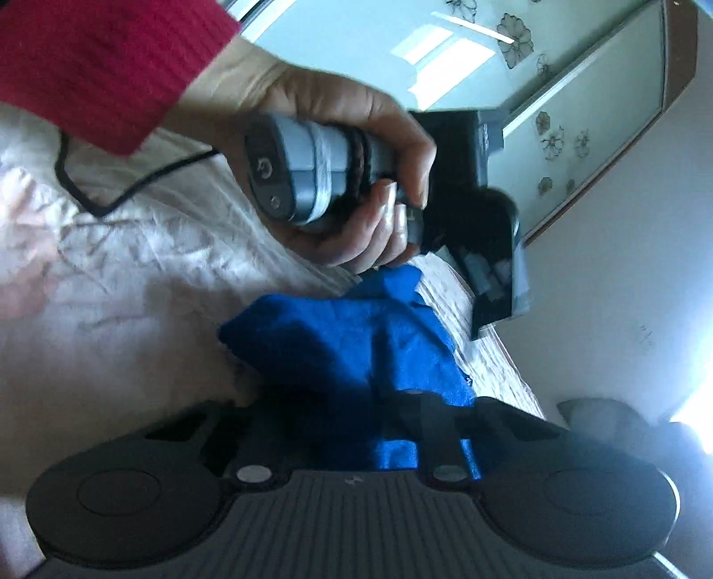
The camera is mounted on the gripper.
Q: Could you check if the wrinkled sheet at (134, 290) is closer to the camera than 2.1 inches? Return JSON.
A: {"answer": false}
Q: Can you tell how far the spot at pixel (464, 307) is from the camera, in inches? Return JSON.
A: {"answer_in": 25}
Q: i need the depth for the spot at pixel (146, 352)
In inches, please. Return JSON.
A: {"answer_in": 4}
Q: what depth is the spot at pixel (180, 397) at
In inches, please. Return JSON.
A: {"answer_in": 4}
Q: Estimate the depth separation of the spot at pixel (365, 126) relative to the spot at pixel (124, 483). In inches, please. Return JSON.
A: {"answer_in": 4}
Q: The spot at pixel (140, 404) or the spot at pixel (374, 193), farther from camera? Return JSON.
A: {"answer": "spot at pixel (374, 193)"}
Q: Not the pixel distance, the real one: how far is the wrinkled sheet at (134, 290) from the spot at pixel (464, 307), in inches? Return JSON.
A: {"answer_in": 24}
